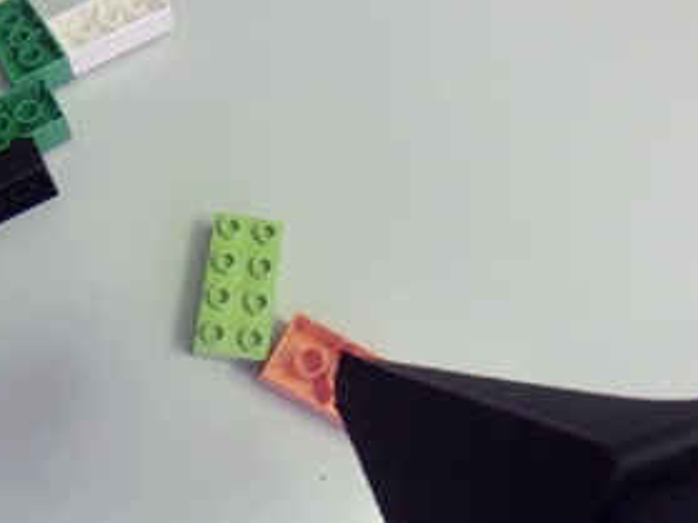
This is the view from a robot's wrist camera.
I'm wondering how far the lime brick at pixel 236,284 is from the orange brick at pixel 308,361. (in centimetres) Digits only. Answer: 4.5
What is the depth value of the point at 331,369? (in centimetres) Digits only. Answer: 23.9
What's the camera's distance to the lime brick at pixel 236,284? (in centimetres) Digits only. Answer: 23.9
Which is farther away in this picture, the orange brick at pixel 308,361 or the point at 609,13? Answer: point at 609,13
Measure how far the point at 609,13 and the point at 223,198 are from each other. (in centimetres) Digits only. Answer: 35.6
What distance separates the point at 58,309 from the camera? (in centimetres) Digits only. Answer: 23.2
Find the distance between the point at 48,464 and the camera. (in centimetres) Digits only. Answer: 21.0
